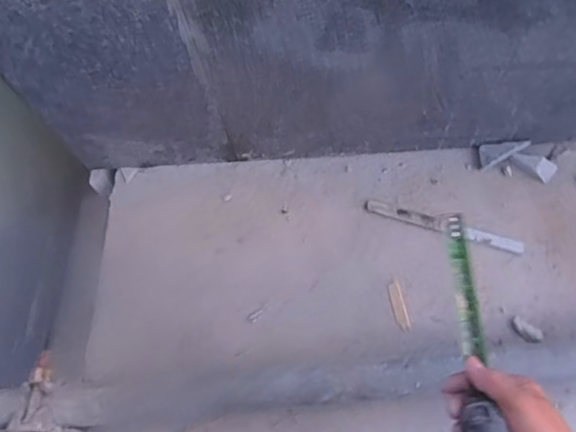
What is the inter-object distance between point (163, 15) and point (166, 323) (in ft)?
1.378

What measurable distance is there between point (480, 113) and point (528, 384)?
38.1 cm

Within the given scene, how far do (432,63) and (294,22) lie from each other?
0.611 ft

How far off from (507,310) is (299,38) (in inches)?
18.49

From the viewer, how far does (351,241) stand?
772 millimetres

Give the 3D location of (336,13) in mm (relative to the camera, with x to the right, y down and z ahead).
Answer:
(53, -218, 515)

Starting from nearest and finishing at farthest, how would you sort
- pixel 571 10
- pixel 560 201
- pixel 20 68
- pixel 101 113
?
pixel 571 10 → pixel 20 68 → pixel 101 113 → pixel 560 201

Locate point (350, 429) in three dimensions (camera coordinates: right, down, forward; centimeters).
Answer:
(8.3, 26.3, 69.4)

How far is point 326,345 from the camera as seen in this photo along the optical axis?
0.733 metres

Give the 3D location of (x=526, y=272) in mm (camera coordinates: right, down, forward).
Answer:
(346, 77, 731)

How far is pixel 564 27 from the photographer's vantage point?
1.730 ft

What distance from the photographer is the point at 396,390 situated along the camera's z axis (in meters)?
0.649

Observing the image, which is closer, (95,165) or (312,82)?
(312,82)

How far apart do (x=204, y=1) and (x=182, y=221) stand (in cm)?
38.7

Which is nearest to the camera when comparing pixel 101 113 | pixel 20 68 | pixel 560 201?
pixel 20 68

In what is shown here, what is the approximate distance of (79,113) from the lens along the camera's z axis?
27.02 inches

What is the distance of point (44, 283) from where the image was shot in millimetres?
1118

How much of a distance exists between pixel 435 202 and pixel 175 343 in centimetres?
42.5

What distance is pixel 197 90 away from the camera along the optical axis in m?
0.644

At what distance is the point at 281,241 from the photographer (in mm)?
786

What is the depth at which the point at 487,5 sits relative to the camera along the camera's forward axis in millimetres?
496

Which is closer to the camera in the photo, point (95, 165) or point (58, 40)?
point (58, 40)
